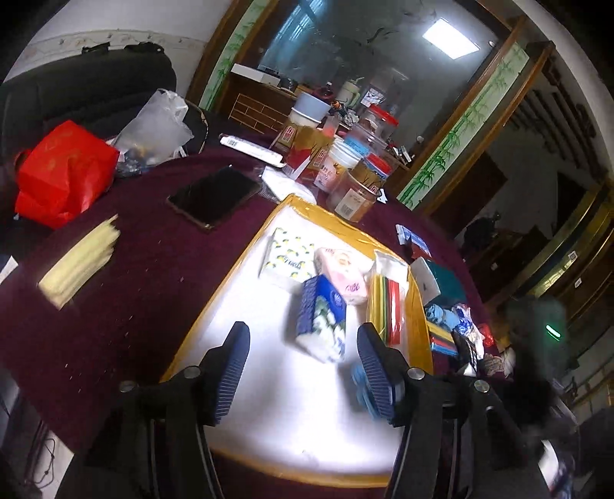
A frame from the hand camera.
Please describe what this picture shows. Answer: A black two-fingered gripper is positioned over a white tray with a yellow rim that holds several small packs, on a table with a dark maroon cloth and assorted jars and household items around it.
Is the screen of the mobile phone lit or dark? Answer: It is dark.
Checking: how far is the spot at (289,257) from my camera right now? Answer in inches. Use a full sentence. Answer: Along the camera's viewing axis, the spot at (289,257) is 10.0 inches out.
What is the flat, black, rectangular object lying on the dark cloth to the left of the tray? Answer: It appears to be a smartphone.
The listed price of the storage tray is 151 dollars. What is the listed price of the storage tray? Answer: 151 dollars
